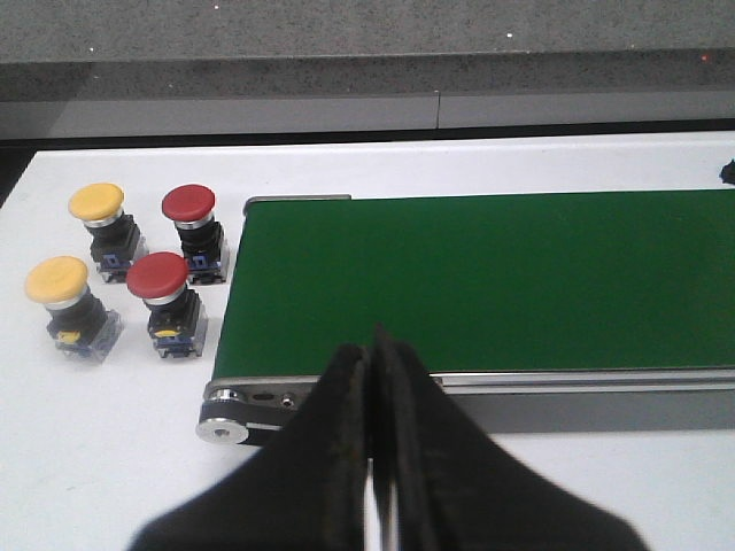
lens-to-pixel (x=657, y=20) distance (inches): 21.5
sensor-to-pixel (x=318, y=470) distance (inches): 2.7
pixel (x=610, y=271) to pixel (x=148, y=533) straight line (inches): 13.9
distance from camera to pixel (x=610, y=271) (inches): 14.2
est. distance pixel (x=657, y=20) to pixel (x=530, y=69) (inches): 5.6
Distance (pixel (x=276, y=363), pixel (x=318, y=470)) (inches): 10.2
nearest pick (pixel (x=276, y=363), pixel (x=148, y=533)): pixel (x=148, y=533)
